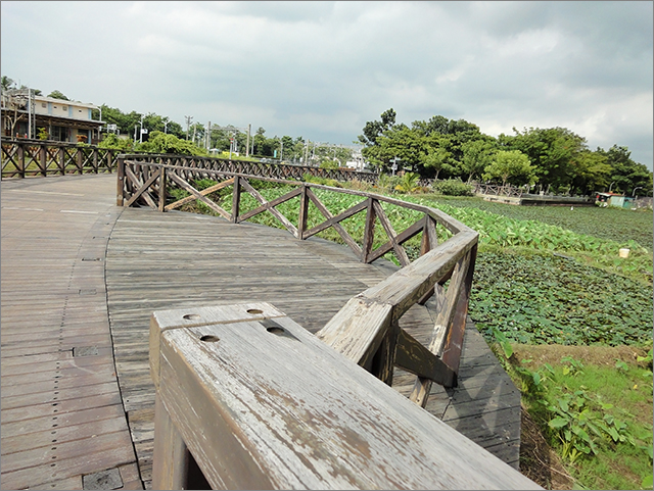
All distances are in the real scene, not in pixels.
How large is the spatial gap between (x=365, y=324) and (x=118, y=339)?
7.21ft

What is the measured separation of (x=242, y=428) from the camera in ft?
1.57

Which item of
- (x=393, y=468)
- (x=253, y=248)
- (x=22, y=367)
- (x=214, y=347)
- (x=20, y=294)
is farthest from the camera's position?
(x=253, y=248)

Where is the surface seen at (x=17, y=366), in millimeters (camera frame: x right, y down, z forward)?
(-1577, 620, 2262)

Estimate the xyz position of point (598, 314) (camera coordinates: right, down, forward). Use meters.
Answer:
(3.72, 0.95, 6.09)

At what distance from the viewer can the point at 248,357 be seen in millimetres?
645

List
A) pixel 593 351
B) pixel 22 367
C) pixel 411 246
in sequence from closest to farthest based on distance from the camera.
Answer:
pixel 22 367, pixel 593 351, pixel 411 246

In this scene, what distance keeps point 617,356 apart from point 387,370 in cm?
495

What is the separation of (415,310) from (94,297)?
103 inches

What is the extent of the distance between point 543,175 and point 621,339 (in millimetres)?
42214

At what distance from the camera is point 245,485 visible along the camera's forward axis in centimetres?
45

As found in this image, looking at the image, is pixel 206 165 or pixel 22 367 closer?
pixel 22 367

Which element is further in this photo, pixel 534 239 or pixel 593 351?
pixel 534 239

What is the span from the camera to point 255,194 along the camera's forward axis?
720cm

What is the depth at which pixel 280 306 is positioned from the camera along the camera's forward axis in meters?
3.58

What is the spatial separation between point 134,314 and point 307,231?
3.80 m

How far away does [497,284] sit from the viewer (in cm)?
701

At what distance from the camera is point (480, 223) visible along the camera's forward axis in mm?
12273

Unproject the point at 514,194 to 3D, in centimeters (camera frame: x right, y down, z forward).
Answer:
(1568, -427, 3706)

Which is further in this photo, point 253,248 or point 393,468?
point 253,248

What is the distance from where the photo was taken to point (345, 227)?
33.5 ft

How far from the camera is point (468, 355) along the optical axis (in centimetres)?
328

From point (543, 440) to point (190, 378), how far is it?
3386 mm
